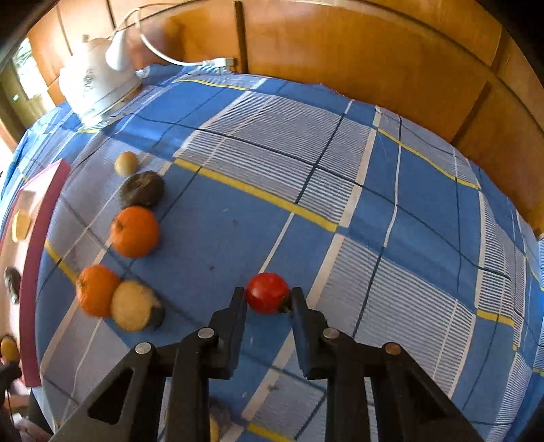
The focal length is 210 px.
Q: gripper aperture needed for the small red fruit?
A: approximately 0.9 in
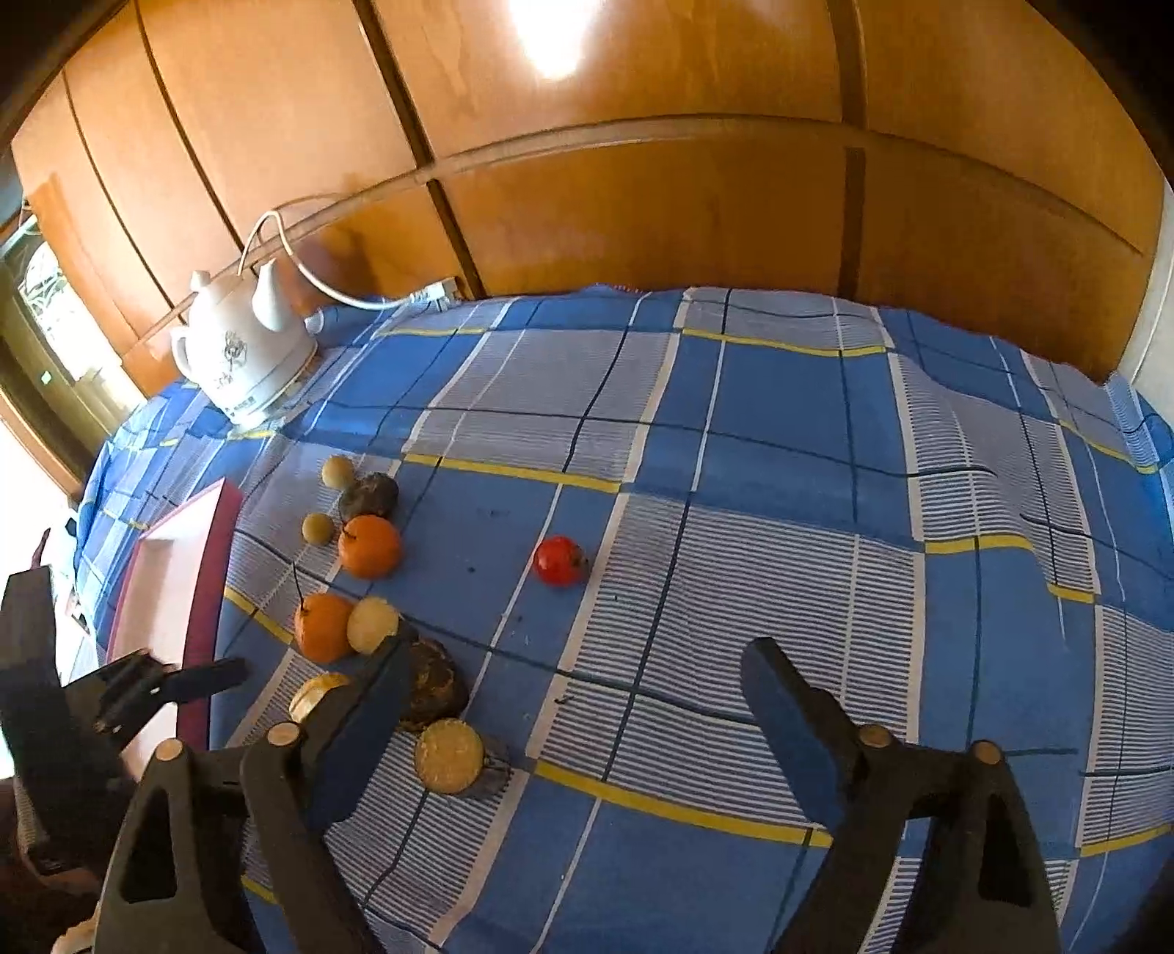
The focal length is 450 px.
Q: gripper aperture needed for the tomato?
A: approximately 1.1 in
